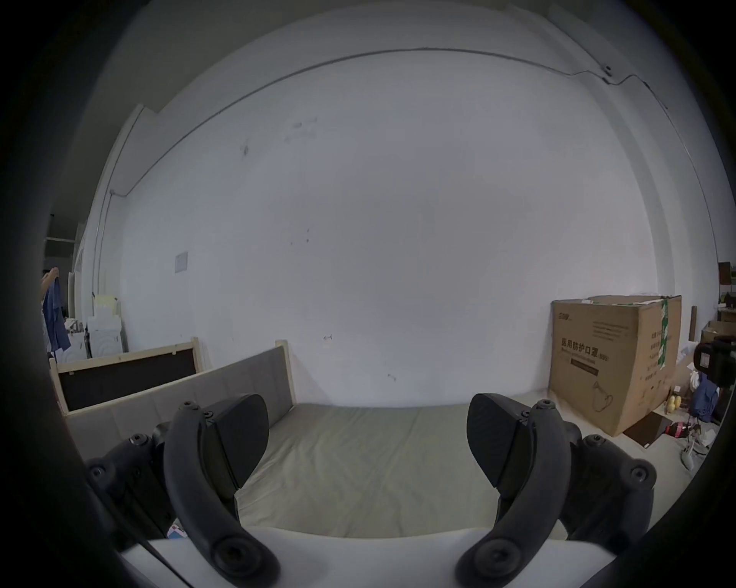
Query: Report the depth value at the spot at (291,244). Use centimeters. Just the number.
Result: 119.6
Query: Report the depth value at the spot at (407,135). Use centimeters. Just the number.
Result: 106.6
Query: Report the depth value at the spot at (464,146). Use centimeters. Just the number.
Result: 100.1
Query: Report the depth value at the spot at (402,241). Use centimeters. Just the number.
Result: 107.9
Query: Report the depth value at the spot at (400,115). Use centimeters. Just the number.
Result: 107.0
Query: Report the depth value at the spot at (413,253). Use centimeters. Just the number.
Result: 106.9
